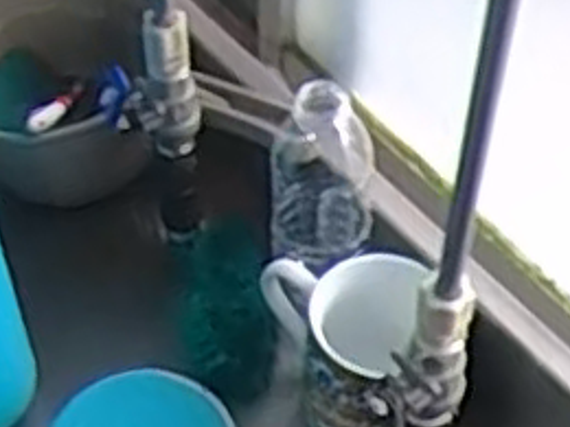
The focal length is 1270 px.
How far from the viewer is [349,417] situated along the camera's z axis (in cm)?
75.7

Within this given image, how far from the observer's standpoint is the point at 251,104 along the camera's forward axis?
81.9cm

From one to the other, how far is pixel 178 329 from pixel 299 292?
0.099m

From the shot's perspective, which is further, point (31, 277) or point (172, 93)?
point (31, 277)

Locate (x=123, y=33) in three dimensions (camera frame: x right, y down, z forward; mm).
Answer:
(-120, -134, 938)

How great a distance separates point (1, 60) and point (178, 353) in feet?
0.872

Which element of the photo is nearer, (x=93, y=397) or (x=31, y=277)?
(x=93, y=397)

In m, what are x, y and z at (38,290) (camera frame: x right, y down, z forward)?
(-0.172, 0.054, 0.884)

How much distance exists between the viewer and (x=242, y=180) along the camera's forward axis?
40.78 inches

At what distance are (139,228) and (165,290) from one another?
52 mm

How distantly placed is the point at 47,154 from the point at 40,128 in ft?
0.060

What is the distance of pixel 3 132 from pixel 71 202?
0.267 ft

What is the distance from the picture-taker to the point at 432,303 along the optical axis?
24.87 inches

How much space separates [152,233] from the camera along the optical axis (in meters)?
0.880

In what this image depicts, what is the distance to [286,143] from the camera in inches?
30.25

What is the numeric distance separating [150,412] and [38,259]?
181 mm

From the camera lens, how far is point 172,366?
816 millimetres

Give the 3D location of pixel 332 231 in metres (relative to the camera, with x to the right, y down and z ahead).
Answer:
(0.028, 0.010, 0.768)

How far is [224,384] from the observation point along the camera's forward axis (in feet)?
2.665

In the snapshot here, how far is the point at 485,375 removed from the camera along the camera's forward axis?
78.2 cm
